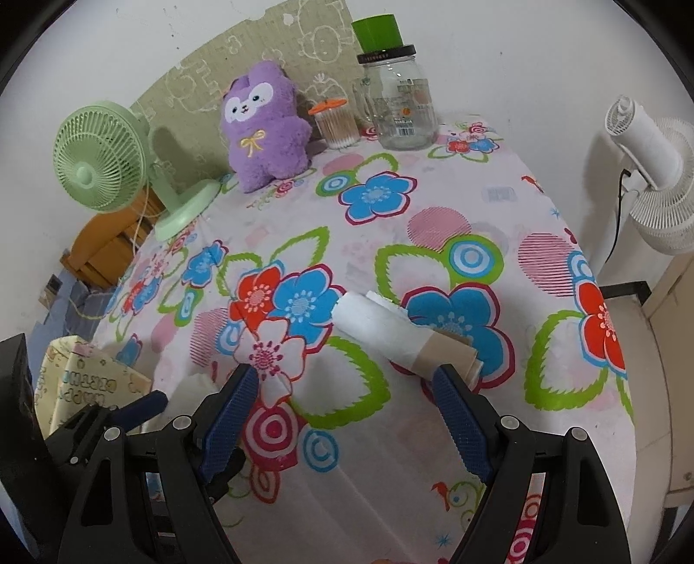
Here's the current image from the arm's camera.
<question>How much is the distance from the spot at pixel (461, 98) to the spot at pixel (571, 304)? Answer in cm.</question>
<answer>It comes to 39.9 cm.</answer>
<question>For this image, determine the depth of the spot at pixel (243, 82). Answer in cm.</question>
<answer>I'd say 31.0 cm.</answer>
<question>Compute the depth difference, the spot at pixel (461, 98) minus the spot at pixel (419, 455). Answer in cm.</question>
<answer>Depth difference is 21.0 cm.</answer>
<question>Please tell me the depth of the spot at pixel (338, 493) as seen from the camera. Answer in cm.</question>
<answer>That's 11.9 cm.</answer>
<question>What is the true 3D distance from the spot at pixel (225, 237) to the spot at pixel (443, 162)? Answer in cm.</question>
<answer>Roughly 28.6 cm.</answer>
